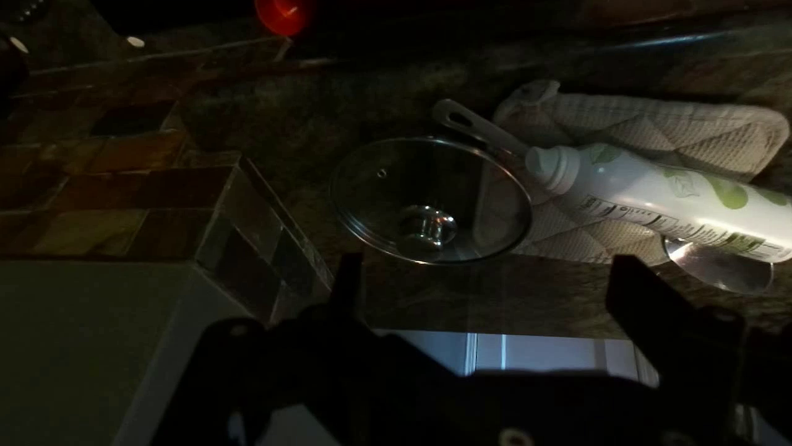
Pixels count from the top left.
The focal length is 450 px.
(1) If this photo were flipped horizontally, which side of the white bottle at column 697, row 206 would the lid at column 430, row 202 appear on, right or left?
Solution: right
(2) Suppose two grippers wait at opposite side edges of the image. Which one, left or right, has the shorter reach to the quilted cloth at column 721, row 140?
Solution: right
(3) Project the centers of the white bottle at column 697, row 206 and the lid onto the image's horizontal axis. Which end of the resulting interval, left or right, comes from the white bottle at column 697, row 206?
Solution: right
